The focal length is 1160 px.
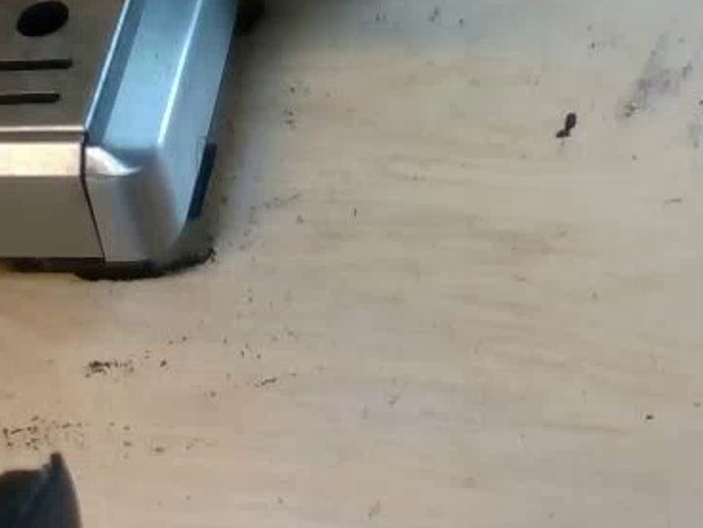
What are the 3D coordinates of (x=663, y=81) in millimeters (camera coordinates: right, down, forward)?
(124, -73, 458)

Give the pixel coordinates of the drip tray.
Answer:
[0, 161]

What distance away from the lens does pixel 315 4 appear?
0.515m

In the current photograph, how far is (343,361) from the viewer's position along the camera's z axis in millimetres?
402

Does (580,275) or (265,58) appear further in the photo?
(265,58)

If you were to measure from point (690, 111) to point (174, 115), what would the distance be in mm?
196

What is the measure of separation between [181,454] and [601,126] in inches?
7.91

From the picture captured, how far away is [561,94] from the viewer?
462 mm

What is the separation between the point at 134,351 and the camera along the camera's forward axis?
0.418 m

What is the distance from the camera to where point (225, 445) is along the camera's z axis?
38.9 cm

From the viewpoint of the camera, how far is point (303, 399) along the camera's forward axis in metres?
0.395

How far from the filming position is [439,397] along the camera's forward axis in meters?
0.387

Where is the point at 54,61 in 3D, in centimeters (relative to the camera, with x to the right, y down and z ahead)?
(-10.5, -7.2, 42.6)

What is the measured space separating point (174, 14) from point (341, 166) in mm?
84

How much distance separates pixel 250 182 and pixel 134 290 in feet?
0.206

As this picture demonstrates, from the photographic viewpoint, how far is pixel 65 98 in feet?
1.350
